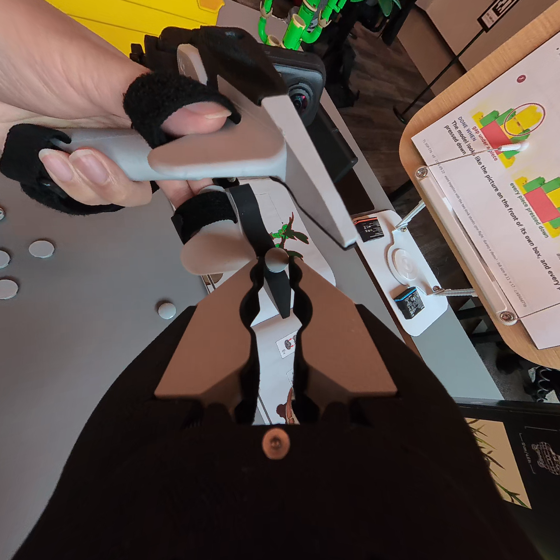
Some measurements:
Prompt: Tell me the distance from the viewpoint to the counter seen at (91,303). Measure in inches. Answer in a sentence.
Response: The depth of the counter seen at (91,303) is 8.3 inches.

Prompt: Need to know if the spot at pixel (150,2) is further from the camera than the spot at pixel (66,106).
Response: yep

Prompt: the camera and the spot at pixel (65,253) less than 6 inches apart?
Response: nope

